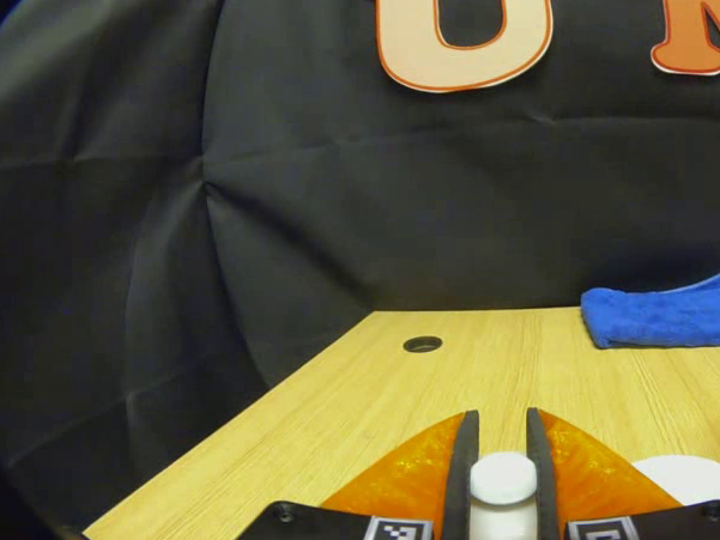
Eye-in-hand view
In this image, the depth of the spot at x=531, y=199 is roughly 20 in.
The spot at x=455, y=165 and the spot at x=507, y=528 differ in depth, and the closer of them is the spot at x=507, y=528.
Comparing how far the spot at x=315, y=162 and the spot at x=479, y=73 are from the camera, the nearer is the spot at x=479, y=73.
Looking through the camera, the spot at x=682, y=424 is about 9 in away.
